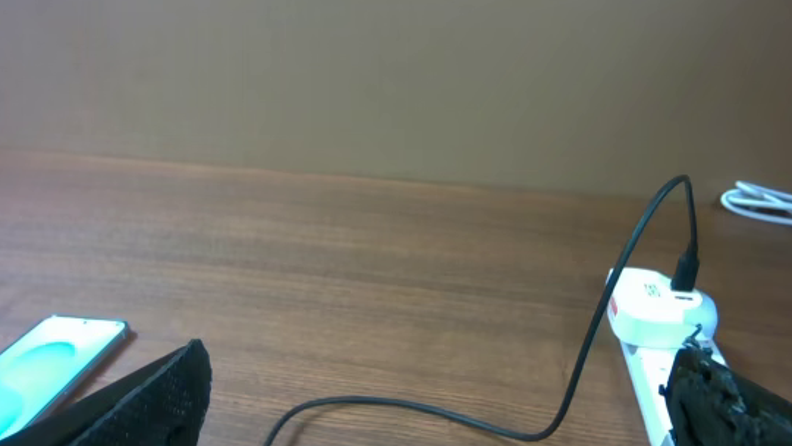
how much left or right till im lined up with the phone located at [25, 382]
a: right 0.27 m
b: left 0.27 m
b: left 0.27 m
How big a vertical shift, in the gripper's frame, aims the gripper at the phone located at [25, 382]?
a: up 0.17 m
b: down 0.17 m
b: down 0.17 m
